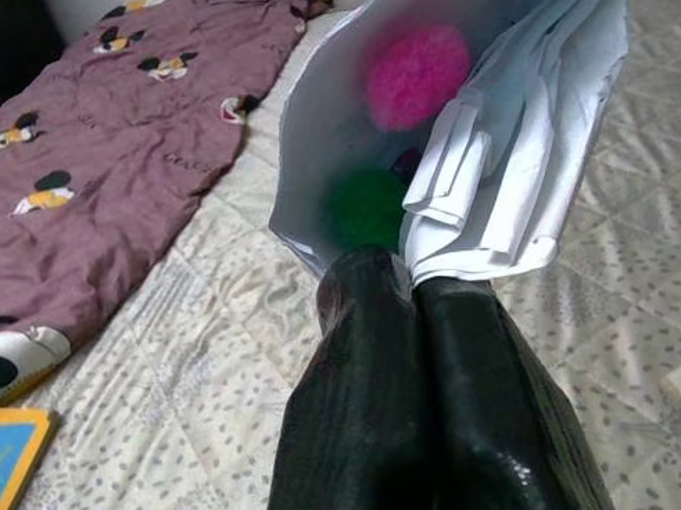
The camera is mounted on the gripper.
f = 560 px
1. How far does the surface at (114,379) lie from the point of view of this shot?
[1] 576 mm
[2] 2622 mm
[3] 1229 mm
[1]
2. Out of the surface at (422,198) and the surface at (419,367), which is closer in?
[1] the surface at (419,367)
[2] the surface at (422,198)
[1]
3. Estimate depth: the surface at (211,234).
[1] 220 mm
[2] 330 mm
[3] 740 mm
[4] 494 mm
[3]
4. Estimate how far from the lens the surface at (186,403) is.
[1] 531 mm
[2] 820 mm
[1]
5. Check if the surface at (121,273) is closer to camera than the surface at (438,63).
[1] No
[2] Yes
[1]
6. What's the distance between the surface at (419,367) and the surface at (121,273)?
[1] 1873 mm
[2] 1114 mm
[3] 663 mm
[3]
7. Length of the straight line joining the surface at (186,403) and the surface at (422,198)?
[1] 788 mm
[2] 486 mm
[2]
